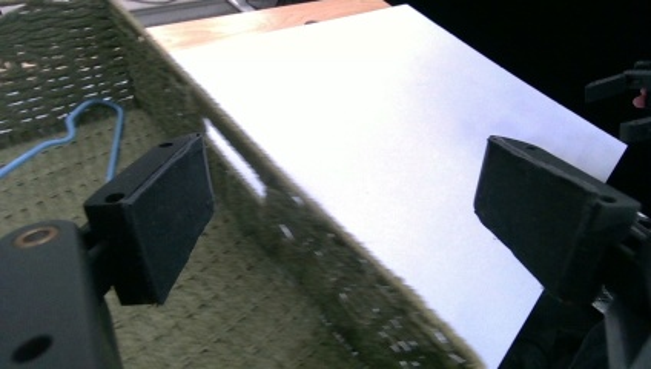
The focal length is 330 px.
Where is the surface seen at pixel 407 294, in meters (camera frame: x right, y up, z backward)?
(0.040, -0.053, -0.159)

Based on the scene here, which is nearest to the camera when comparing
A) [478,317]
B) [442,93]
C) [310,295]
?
[310,295]

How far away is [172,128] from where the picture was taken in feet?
1.021

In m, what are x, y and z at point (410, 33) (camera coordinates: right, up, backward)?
(0.169, 0.294, -0.646)

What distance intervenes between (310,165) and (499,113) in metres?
0.356

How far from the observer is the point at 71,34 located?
284mm

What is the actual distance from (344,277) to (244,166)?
184mm

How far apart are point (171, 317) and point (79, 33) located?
25.5 cm

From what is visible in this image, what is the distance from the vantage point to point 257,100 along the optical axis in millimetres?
409

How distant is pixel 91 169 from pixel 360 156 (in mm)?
268

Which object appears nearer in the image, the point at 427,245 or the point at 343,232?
the point at 343,232

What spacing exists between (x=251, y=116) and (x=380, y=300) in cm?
27.8

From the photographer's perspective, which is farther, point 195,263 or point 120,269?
point 195,263

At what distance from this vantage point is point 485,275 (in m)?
0.326

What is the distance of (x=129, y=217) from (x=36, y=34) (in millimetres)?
313

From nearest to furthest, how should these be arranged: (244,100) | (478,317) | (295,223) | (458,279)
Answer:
(295,223) < (478,317) < (458,279) < (244,100)

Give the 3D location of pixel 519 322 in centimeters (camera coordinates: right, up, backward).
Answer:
(18.0, -12.7, -30.3)

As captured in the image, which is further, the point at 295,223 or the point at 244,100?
the point at 244,100

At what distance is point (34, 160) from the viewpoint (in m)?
0.285

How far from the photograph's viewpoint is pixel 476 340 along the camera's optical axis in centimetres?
28.1

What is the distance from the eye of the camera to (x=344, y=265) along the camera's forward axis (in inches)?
7.48

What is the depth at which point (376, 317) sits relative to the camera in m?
0.192

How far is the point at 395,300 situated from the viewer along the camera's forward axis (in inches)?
6.58
